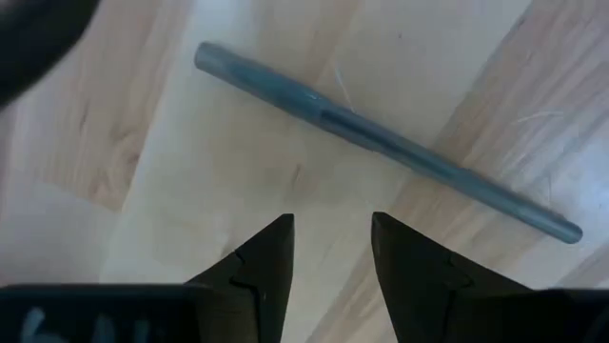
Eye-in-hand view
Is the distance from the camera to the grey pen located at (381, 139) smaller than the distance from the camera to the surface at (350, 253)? Yep.
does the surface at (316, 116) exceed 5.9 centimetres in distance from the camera Yep.
